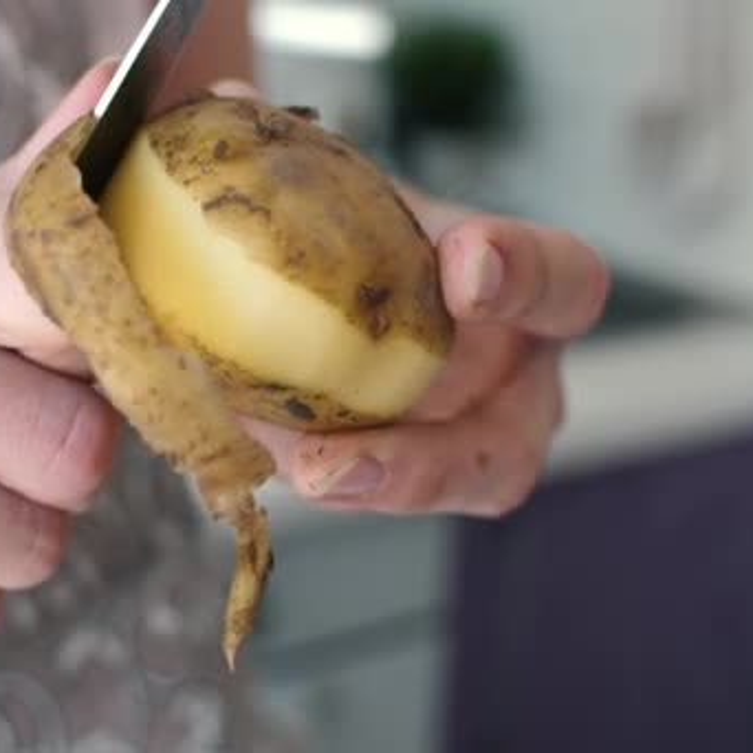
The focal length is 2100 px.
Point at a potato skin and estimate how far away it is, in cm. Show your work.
Pixel: (139, 362)
Edges: (29, 172), (254, 626)
Apparent size = √((254 - 29)² + (626 - 172)²) = 507 px
True size ≈ 9.0 cm
Depth = focal length · true size / apparent size = 2100 · 9.0 / 507 = 37.3 cm
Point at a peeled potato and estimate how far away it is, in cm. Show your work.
Pixel: (234, 296)
Edges: (84, 119), (340, 428)
Apparent size = √((340 - 84)² + (428 - 119)²) = 401 px
True size ≈ 7.4 cm
Depth = focal length · true size / apparent size = 2100 · 7.4 / 401 = 38.8 cm
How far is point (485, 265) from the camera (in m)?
0.406
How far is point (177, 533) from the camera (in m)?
0.545
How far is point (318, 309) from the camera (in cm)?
38.6
